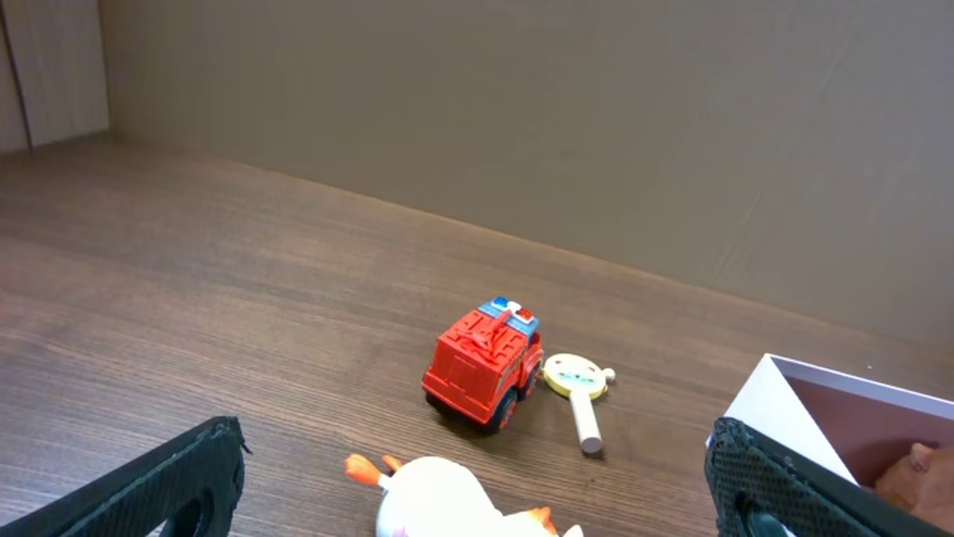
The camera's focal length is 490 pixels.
Input: Would you say the red toy at column 488, row 355 is less than 11 cm from the gripper's fingertips?
Output: no
